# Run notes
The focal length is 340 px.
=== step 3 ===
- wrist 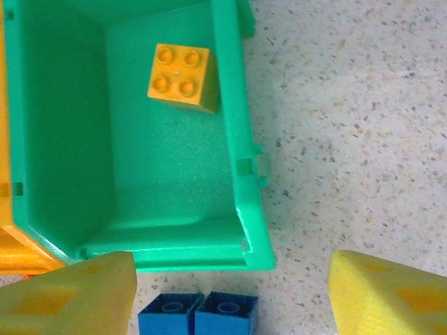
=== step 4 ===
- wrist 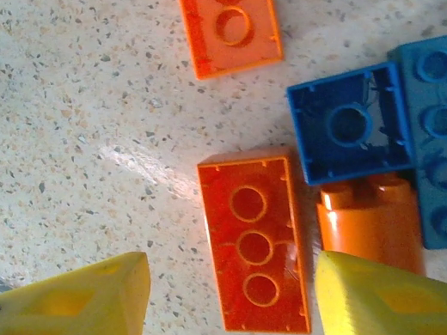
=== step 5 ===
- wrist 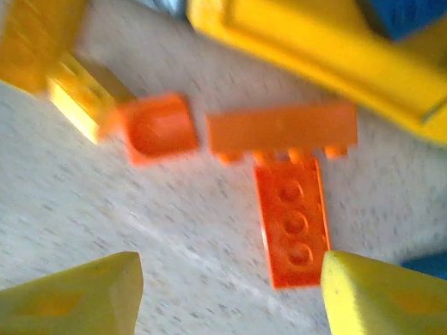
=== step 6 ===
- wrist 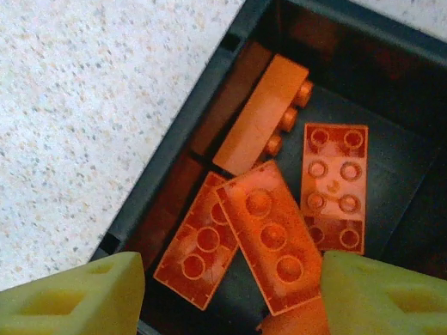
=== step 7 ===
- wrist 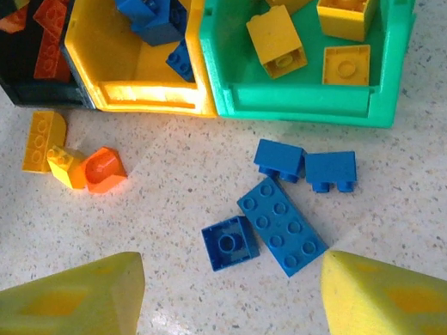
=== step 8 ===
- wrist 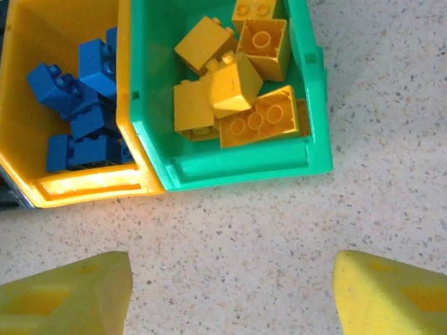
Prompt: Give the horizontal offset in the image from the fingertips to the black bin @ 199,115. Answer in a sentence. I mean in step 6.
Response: The lateral move that lines the hand up with the black bin @ 199,115 is 0.012 meters to the left.

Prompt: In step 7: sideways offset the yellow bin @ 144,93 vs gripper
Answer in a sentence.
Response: Laterally, the yellow bin @ 144,93 lies away from the gripper tips by 0.069 meters to the left.

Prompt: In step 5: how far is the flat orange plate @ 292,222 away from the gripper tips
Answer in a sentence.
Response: The Euclidean distance from the gripper fingertips to the flat orange plate @ 292,222 is 0.080 meters.

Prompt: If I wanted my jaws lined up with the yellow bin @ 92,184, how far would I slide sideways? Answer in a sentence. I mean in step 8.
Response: The lateral move that lines the hand up with the yellow bin @ 92,184 is 0.105 meters to the left.

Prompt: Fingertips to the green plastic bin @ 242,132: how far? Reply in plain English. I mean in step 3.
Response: Straight-line range from the fingertips to the green plastic bin @ 242,132: 0.061 meters.

